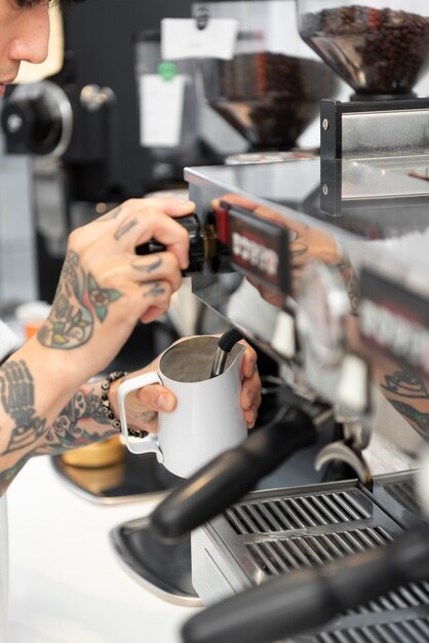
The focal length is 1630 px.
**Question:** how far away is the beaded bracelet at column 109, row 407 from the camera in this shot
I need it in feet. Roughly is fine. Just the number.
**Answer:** 5

